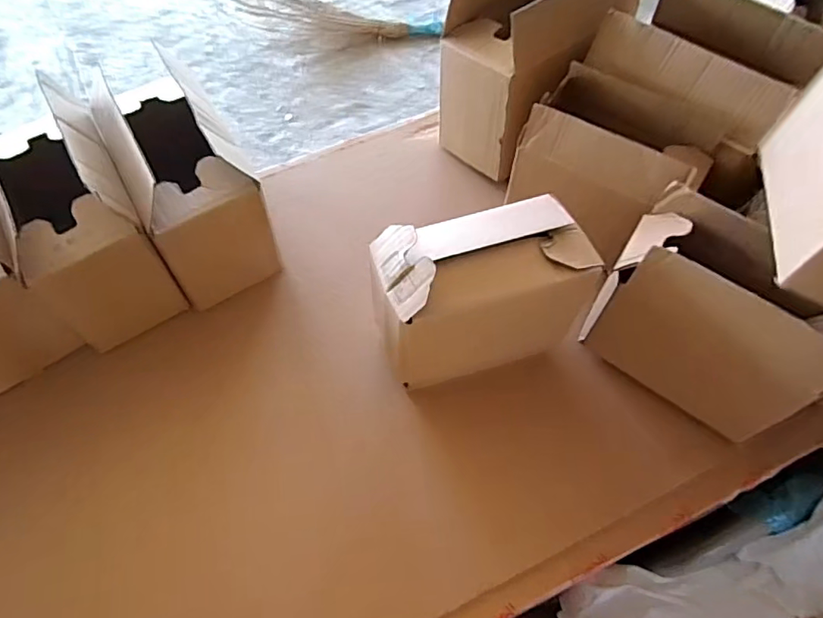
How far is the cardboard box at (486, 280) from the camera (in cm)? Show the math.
Endpoints: (378, 313), (603, 267)
Physical size ≈ 23.9 cm
Apparent size = √((603 − 378)² + (313 − 267)²) = 230 px
Focal length ≈ 520 px
Distance from the camera = focal length × physical size / apparent size = 520 × 23.9 / 230 = 54.0 cm
